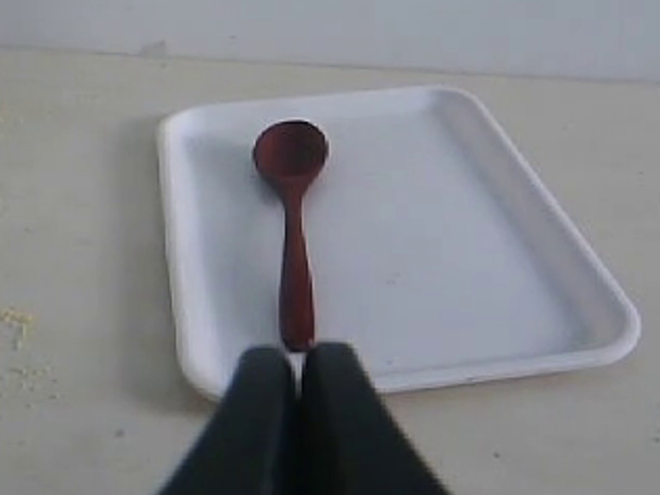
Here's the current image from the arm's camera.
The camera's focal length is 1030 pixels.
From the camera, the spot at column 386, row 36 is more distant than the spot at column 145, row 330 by 21.7 cm.
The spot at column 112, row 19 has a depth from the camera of 69.8 cm.
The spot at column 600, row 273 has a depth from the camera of 48.3 cm.
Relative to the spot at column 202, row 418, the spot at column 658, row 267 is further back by 8.8 cm.
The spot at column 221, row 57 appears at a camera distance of 70.4 cm.
